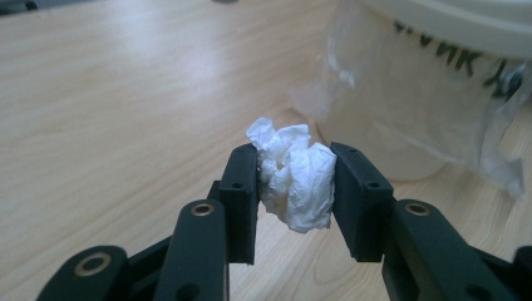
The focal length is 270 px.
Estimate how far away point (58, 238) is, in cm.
17.3
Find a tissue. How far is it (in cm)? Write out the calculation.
Position in the image: (296, 166)
Endpoints: (287, 127), (310, 229)
Size in pixels = √((310 − 287)² + (229 − 127)²) = 105 px
Physical size ≈ 3.7 cm
Distance = focal length × physical size ÷ size in pixels = 270 × 3.7 ÷ 105 = 9.5 cm
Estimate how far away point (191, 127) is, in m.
0.252
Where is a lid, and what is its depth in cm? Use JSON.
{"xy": [486, 25], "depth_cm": 13.1}
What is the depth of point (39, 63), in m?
0.292
